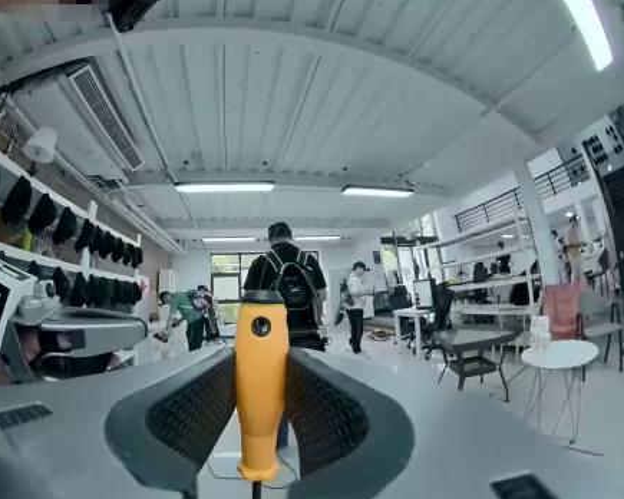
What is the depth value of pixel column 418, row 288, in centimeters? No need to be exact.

358 cm

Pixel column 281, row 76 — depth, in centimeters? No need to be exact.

156 cm

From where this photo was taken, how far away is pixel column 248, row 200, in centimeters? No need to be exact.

380 cm

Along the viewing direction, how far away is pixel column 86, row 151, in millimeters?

1286 mm

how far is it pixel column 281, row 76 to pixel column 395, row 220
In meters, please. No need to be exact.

4.95 m

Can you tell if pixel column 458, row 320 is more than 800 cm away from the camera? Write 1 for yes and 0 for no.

0

